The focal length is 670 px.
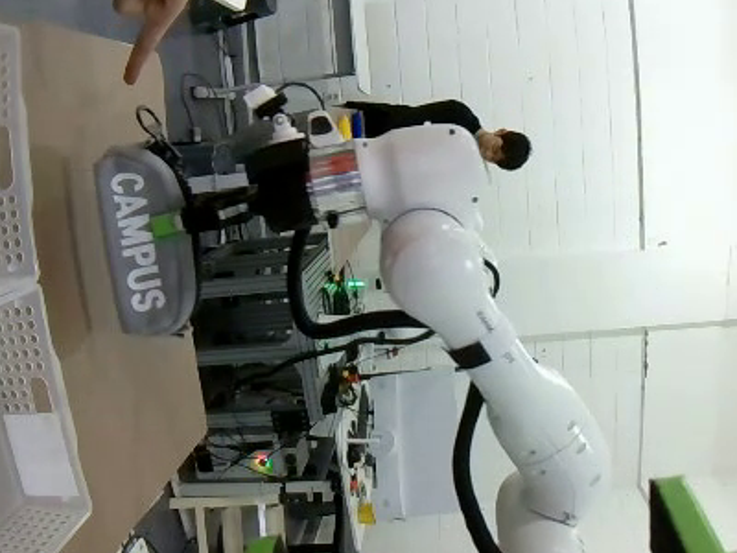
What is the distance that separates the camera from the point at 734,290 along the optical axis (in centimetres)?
368.9

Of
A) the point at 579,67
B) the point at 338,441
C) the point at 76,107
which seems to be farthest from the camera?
the point at 579,67

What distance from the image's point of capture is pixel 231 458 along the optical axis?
8.198 ft

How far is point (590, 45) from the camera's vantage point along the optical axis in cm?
354.5

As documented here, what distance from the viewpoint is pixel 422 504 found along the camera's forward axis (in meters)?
2.741

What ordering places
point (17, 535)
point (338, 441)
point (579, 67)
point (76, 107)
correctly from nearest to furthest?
point (17, 535) → point (76, 107) → point (338, 441) → point (579, 67)

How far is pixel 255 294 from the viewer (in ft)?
8.158

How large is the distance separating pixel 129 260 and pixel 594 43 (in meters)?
3.495

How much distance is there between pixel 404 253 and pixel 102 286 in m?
0.372

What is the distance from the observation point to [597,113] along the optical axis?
142.81 inches

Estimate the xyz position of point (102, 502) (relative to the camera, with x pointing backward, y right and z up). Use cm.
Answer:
(-69.6, -31.0, -25.1)

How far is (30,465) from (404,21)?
11.719ft

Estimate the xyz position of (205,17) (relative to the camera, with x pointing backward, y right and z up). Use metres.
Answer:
(-3.166, -0.840, 1.313)

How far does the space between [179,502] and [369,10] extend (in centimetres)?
282.3

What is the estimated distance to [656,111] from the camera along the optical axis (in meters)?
3.557

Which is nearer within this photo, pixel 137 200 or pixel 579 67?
pixel 137 200

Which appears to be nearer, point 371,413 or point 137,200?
point 137,200

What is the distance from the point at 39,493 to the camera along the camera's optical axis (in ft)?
1.824

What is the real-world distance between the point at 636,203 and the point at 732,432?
1673 millimetres

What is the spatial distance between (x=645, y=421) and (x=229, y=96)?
3.172m

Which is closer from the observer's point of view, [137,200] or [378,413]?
[137,200]

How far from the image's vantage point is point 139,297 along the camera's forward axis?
704 mm

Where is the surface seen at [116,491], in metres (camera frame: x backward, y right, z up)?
(-0.731, -0.304, -0.248)
